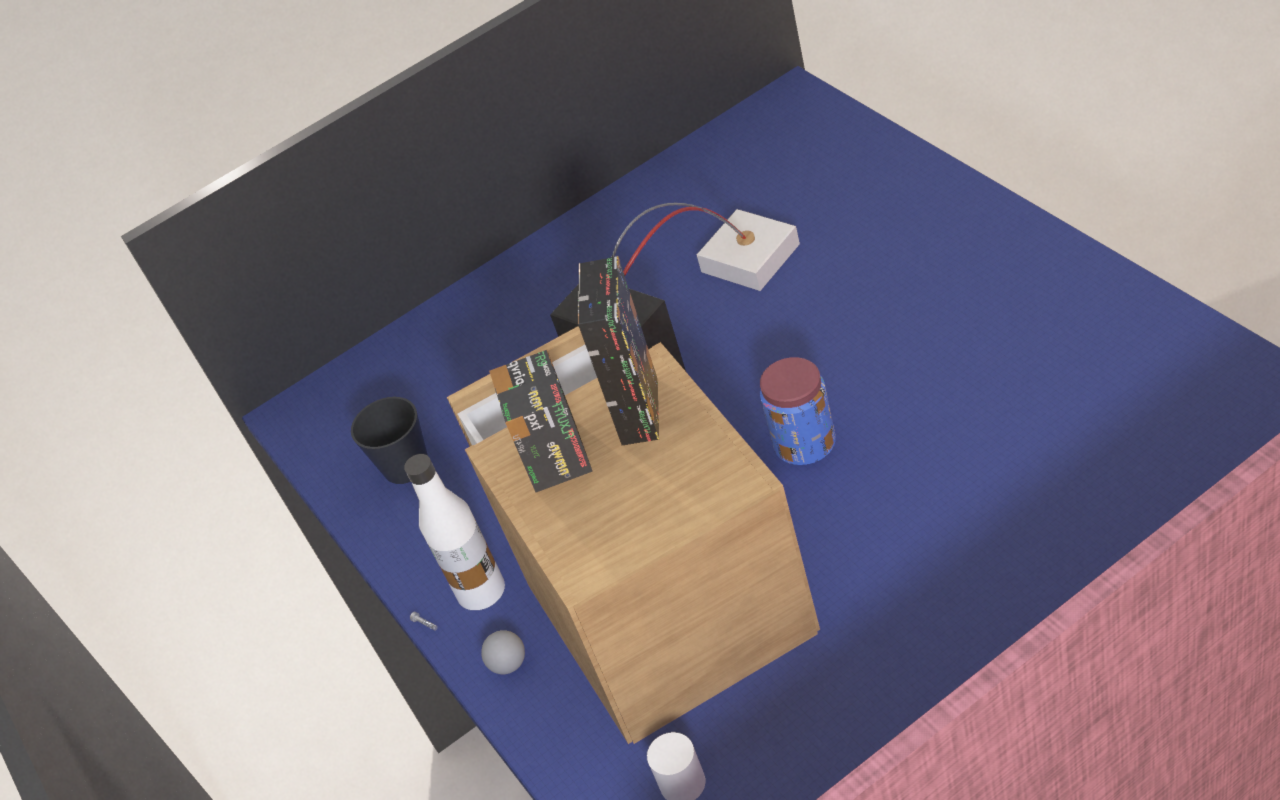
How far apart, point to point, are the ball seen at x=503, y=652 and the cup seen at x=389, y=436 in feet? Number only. 1.4
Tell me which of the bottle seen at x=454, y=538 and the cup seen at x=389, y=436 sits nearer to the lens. bottle
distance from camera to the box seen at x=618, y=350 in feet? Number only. 5.1
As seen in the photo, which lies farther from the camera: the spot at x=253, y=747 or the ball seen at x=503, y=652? spot at x=253, y=747
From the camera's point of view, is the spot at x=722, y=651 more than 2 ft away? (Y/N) Y
